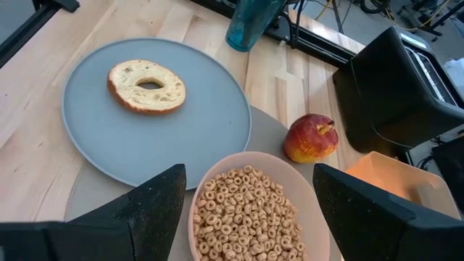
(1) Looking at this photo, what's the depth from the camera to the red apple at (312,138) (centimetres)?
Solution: 34.3 cm
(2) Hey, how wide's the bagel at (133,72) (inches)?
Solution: 4.3 in
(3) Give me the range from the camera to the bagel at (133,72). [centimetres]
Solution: 34.4 cm
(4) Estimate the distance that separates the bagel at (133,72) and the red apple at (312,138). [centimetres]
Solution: 27.9 cm
